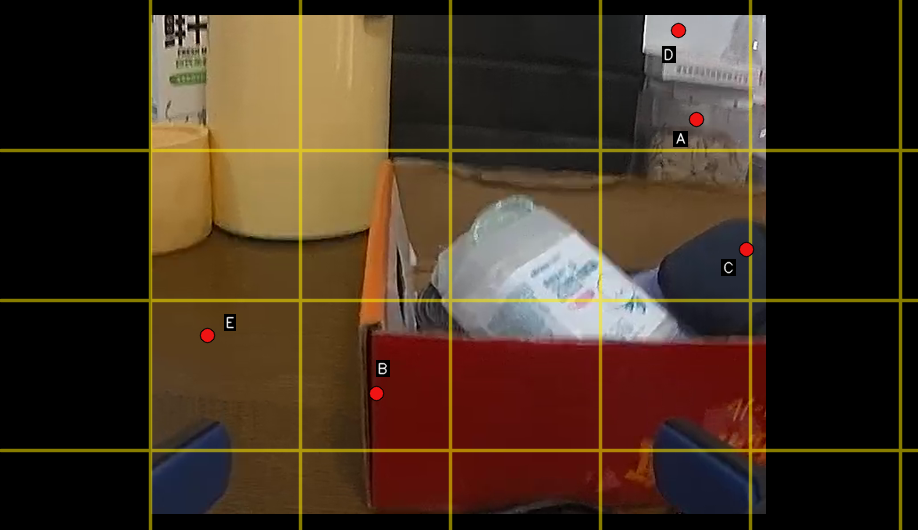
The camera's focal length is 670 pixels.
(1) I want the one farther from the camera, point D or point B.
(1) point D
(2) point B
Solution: 1
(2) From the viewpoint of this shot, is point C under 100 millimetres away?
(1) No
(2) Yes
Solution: 1
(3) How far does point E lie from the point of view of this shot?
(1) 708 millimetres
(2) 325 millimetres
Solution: 2
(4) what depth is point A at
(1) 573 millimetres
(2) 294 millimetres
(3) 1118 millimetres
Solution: 1
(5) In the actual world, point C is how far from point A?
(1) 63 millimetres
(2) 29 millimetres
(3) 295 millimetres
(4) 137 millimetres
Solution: 3
